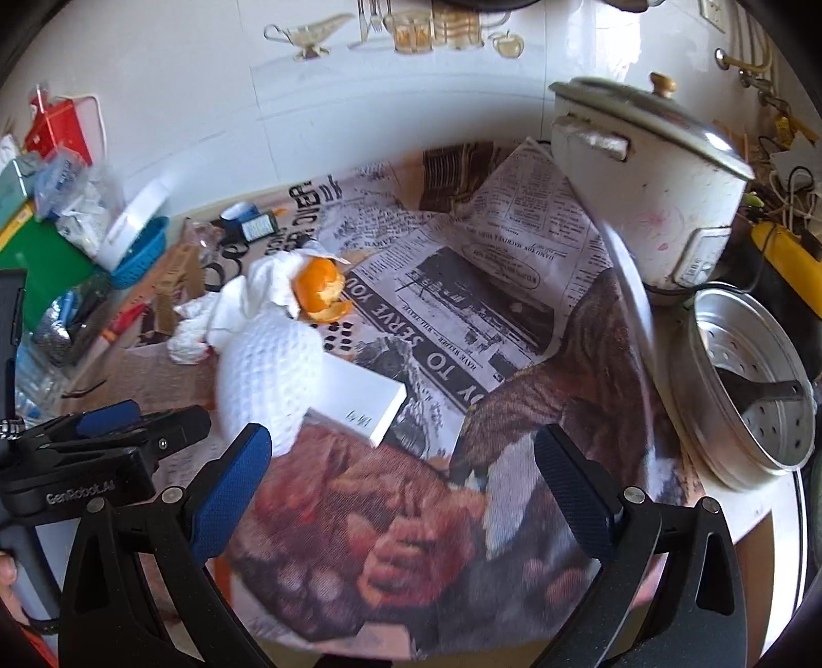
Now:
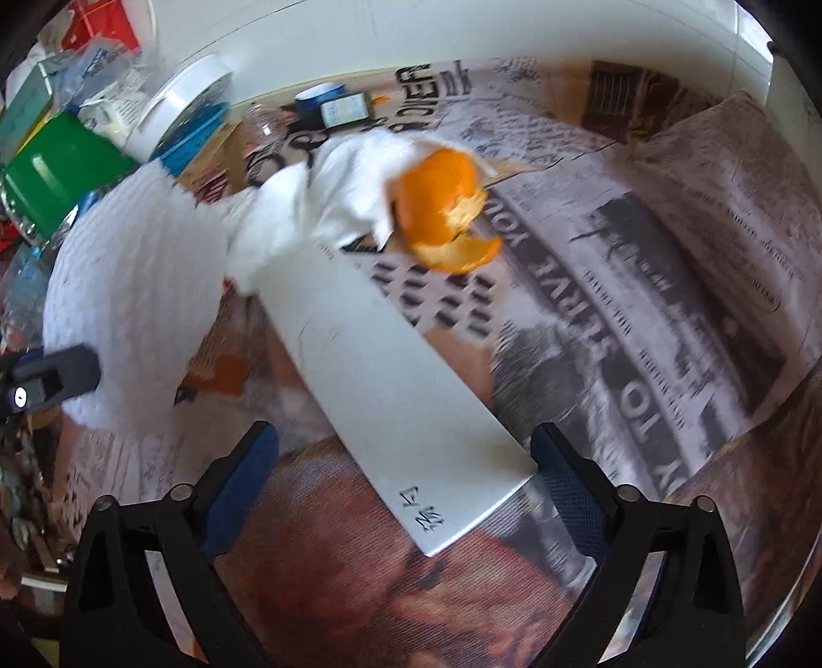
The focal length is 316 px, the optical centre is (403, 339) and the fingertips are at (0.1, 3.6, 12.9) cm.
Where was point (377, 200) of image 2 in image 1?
[287, 293]
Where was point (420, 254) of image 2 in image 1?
[312, 317]
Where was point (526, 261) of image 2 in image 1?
[370, 308]
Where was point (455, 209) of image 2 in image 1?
[325, 290]
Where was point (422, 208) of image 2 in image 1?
[308, 293]
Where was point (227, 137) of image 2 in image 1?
[180, 254]
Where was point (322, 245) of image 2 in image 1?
[261, 322]
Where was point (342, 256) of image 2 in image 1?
[272, 326]
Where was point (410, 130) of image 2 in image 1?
[300, 242]
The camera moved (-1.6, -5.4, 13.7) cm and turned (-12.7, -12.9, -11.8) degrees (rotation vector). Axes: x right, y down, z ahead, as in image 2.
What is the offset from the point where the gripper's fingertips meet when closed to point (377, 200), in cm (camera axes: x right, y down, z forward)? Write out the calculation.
Match in image 1: (287, 293)
Lens distortion: small
Corrected for the turn = (287, 293) rotated by (12.7, 12.9, 11.8) degrees = (377, 206)
Shift in y = 206 - 200 = 6 px, too small to triangulate
Estimated depth ~ 14.7 cm
Right of the camera ~ -1.3 cm
Down from the camera ~ -7.0 cm
From the fingertips = (right, down, depth) - fingertips = (-1.3, -7.0, 14.7) - (0.1, 3.6, 12.9) = (-1.4, -10.6, 1.8) cm
Is that point where the fingertips would close? no
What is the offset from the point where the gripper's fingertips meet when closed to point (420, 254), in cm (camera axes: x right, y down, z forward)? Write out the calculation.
Match in image 1: (312, 317)
Lens distortion: too large to triangulate
Estimated depth ~ 15.2 cm
Right of the camera = (x - centre x) * depth / focal length = (420 - 403) * 15.2 / 316 = 0.8 cm
Down from the camera = (y - centre y) * depth / focal length = (254 - 339) * 15.2 / 316 = -4.1 cm
From the fingertips = (right, down, depth) - fingertips = (0.8, -4.1, 15.2) - (0.1, 3.6, 12.9) = (0.7, -7.7, 2.3) cm
Is that point where the fingertips would close? no
